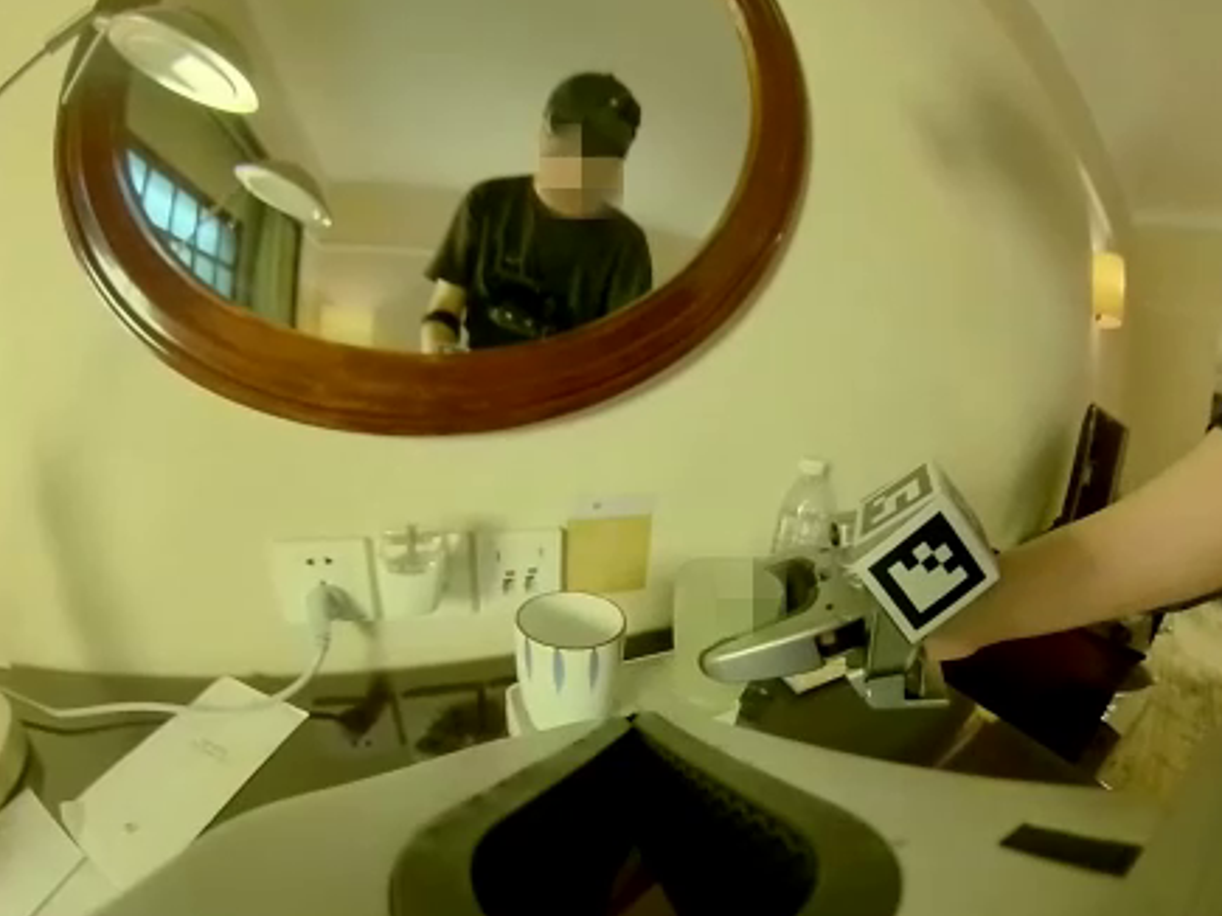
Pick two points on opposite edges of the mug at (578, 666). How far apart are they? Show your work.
Actual size: about 7.0 cm
Endpoints: (515, 662), (619, 669)
Size in pixels = sqrt((619 - 515)^2 + (669 - 662)^2) = 104 px
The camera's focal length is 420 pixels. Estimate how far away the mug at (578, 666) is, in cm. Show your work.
Depth = focal length * actual size / size in pixels = 420 * 7.0 / 104 = 28.3 cm
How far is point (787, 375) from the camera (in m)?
0.51
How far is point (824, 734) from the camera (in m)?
0.36
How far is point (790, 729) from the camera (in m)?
0.36
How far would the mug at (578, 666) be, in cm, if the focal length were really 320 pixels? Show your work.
Depth = focal length * actual size / size in pixels = 320 * 7.0 / 104 = 21.5 cm
